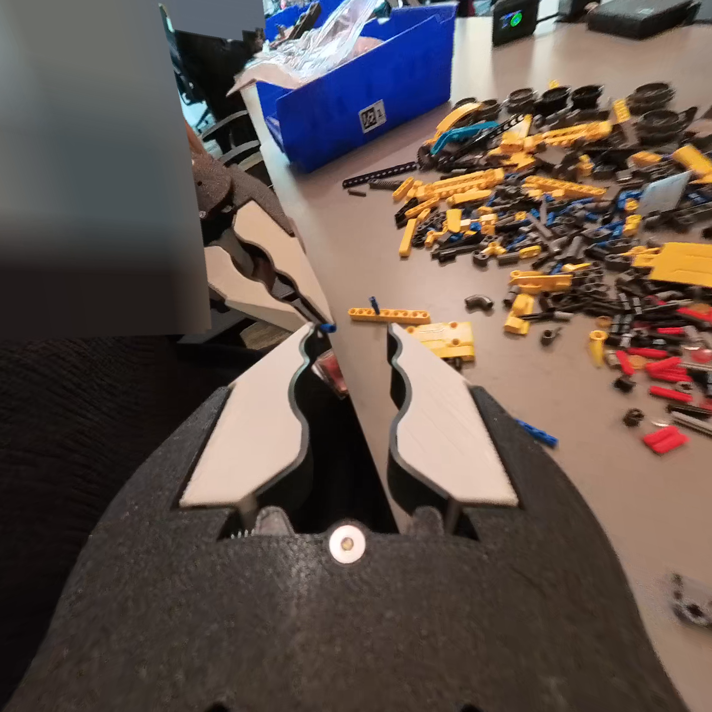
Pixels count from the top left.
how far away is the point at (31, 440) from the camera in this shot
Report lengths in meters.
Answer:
0.140 meters.
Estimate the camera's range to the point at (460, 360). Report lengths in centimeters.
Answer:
20.9 centimeters.
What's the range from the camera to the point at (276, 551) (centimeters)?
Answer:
5.1 centimeters.
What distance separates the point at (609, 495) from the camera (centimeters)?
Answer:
14.7 centimeters.
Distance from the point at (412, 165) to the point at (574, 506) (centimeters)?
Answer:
42.9 centimeters.
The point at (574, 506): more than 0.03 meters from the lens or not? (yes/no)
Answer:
Yes.
